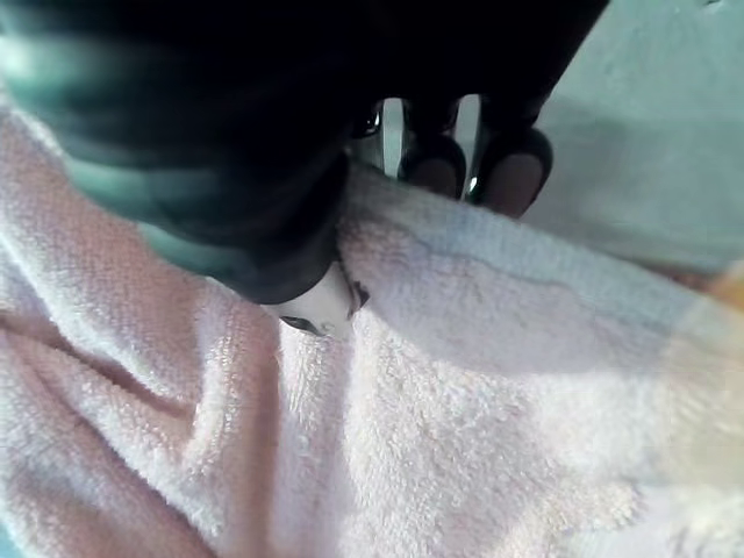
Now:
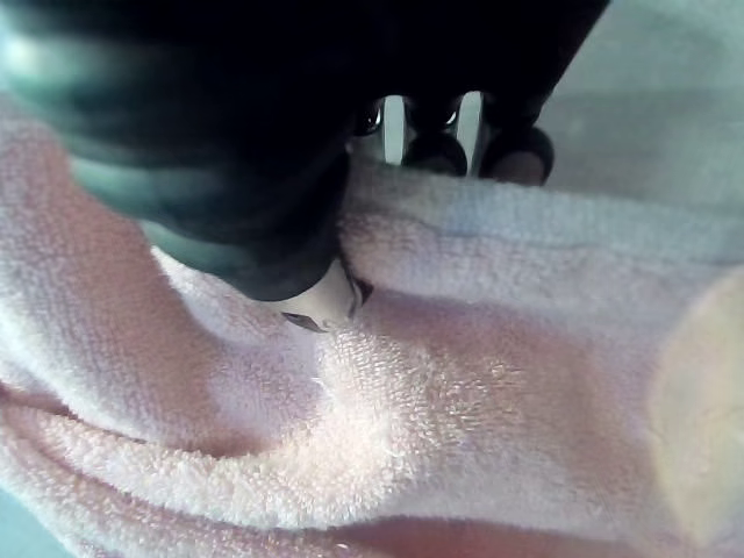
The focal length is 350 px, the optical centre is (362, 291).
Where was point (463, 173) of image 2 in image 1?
on the gripper
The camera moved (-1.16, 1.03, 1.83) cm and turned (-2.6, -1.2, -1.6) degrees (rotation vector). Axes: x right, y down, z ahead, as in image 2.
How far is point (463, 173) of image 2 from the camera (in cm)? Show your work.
Same point in image 1: it moves with the camera, so can't triangulate
Estimated depth ~ 10.1 cm
